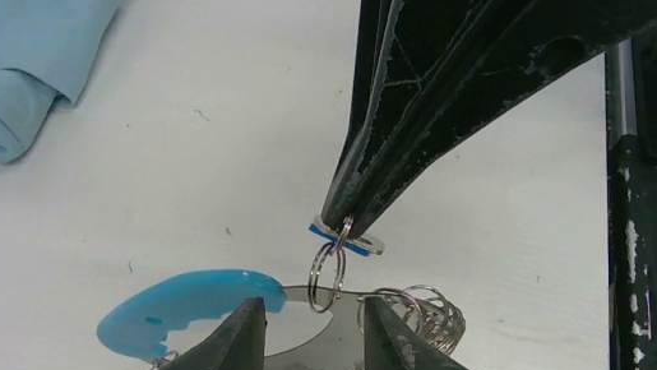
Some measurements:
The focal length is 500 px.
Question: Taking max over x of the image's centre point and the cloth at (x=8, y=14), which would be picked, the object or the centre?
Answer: The centre.

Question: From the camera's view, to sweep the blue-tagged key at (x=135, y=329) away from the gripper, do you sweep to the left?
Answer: Yes.

